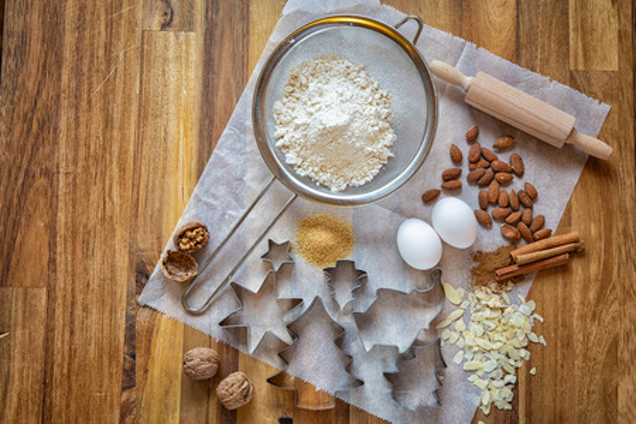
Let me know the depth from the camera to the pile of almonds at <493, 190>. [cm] approximately 86.1 centimeters
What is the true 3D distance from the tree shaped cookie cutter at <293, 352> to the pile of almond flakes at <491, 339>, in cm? approximately 22.3 centimeters
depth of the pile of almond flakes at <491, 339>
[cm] approximately 85.7 centimeters
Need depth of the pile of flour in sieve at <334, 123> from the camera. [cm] approximately 80.0 centimeters
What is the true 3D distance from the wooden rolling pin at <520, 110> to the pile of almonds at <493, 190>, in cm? approximately 9.3 centimeters
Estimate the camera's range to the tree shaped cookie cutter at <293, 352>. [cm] approximately 85.4 centimeters
